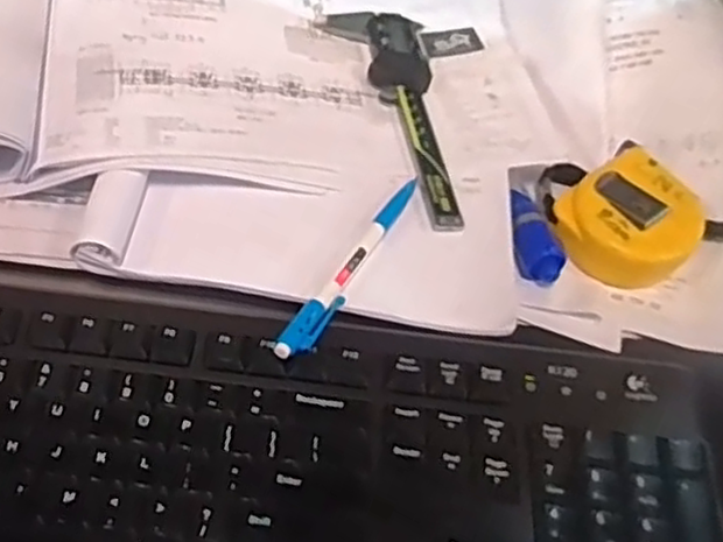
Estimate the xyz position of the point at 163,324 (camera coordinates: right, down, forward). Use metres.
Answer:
(-0.092, 0.025, 0.376)

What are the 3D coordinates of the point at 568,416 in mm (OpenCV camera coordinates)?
(90, 65, 382)

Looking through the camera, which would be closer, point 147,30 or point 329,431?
point 329,431

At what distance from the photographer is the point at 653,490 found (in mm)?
363

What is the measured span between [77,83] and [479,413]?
0.269 meters

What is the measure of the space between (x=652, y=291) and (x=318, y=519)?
22.9 centimetres

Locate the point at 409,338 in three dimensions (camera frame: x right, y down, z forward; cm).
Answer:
(2.1, 3.2, 39.0)

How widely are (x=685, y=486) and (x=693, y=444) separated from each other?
2.2cm

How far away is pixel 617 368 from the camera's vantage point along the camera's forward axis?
40.5cm

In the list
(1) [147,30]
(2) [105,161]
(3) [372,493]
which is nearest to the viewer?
(3) [372,493]

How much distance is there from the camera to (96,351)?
14.26 inches

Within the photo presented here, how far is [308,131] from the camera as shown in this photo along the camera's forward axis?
17.90 inches

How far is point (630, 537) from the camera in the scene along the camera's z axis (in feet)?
1.147

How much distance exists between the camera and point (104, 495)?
32.2cm

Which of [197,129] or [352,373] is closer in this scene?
[352,373]

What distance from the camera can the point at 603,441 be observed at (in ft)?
1.233

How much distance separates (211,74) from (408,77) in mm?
118

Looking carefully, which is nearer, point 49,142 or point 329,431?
point 329,431

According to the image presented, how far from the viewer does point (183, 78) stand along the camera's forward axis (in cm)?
45.0

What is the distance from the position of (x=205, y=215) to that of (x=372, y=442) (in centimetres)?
14.4

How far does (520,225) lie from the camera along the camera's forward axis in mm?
444

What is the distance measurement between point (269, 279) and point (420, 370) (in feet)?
0.269

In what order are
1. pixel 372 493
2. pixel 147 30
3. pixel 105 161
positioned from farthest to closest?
pixel 147 30 > pixel 105 161 > pixel 372 493
